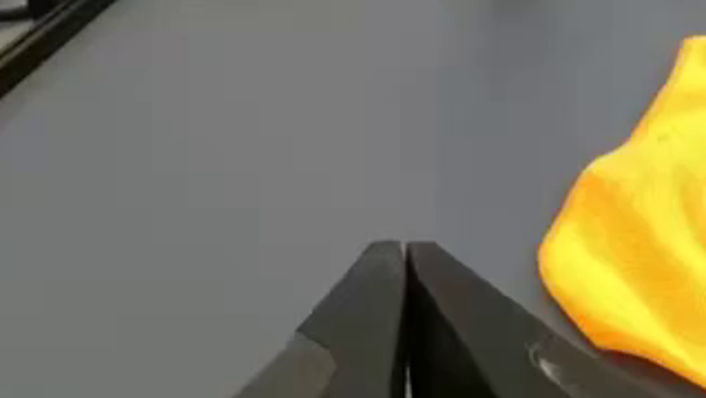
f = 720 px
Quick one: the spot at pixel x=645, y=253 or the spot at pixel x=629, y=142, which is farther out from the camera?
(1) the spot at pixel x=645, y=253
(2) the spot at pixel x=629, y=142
(2) the spot at pixel x=629, y=142
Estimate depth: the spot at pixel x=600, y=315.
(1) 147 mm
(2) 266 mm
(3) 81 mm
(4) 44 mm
(2) 266 mm
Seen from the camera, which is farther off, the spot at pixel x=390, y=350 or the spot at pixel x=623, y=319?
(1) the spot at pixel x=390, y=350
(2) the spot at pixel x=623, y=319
(2) the spot at pixel x=623, y=319
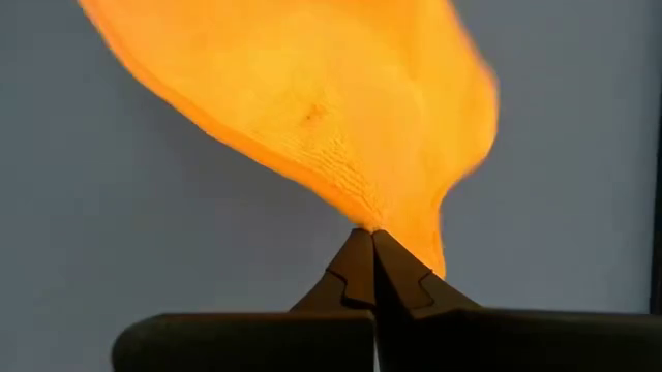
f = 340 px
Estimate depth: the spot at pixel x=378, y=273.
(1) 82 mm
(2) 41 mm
(1) 82 mm
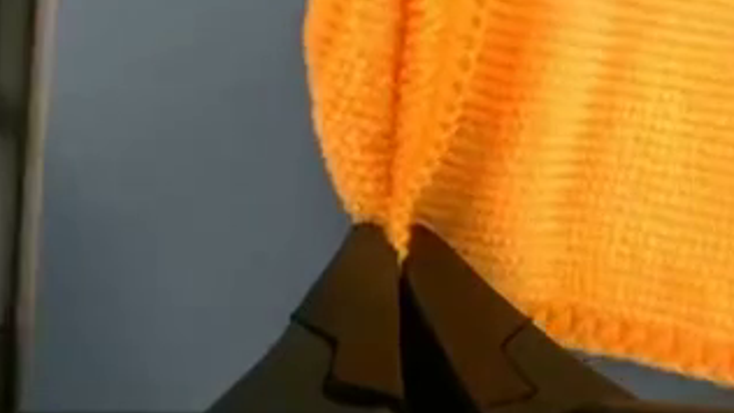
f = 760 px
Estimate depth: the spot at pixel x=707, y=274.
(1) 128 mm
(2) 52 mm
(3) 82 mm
(1) 128 mm
